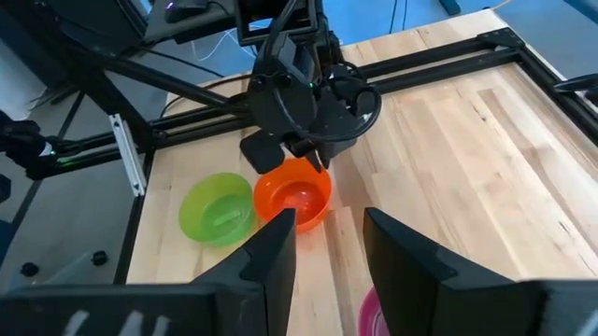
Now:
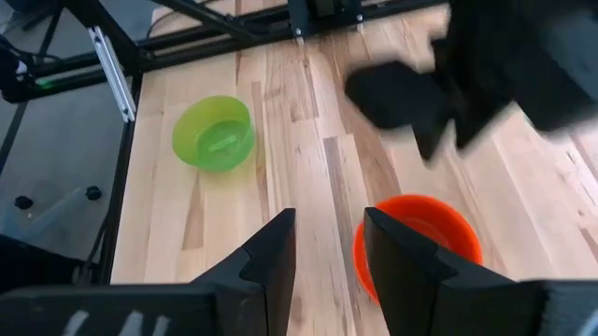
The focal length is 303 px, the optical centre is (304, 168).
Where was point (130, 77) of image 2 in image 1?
[143, 155]
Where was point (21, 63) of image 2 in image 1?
[47, 144]
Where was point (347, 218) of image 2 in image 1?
[346, 293]
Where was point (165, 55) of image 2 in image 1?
[176, 134]
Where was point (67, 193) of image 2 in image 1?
[74, 259]
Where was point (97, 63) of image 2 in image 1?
[114, 142]
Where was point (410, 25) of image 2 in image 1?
[399, 102]
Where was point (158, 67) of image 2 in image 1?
[169, 145]
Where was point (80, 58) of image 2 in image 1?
[99, 137]
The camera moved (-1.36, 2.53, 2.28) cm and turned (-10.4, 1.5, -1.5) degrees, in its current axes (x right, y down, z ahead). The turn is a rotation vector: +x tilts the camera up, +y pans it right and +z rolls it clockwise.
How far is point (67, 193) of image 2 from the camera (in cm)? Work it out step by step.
Match in image 1: (74, 259)
Lens distortion: small
Without the rotation = (74, 259) rotated by (10.4, -1.5, 1.5) degrees = (68, 197)
Disparity in y = 197 − 193 = 4 px, too small to triangulate
Depth ≈ 158.0 cm
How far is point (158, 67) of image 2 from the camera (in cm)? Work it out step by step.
Match in image 1: (169, 145)
Lens distortion: small
Without the rotation = (169, 145) rotated by (10.4, -1.5, 1.5) degrees = (156, 84)
Disparity in y = 84 − 67 = 17 px
Pixels from centre = 84 − 168 = -84 px
Depth = (focal length × move down − pixels from centre × move ahead) ÷ disparity = (303 × 2.53 − (-84) × 2.28) ÷ 17 = (766.59 − (-191.52)) ÷ 17 = 958.11 ÷ 17 = 56.4 cm
